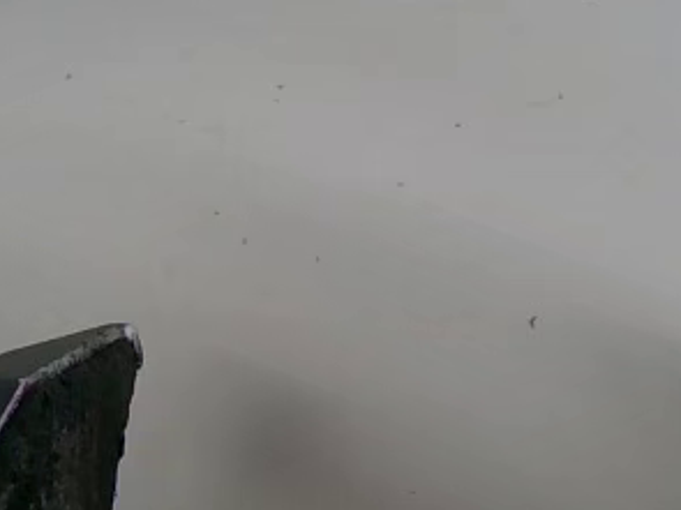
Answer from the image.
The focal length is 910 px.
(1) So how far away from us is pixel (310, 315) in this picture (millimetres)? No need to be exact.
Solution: 146
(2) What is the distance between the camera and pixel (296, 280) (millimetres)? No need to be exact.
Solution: 152
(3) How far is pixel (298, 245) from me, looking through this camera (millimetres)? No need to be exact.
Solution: 158
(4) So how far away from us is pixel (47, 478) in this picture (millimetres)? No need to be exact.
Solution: 75
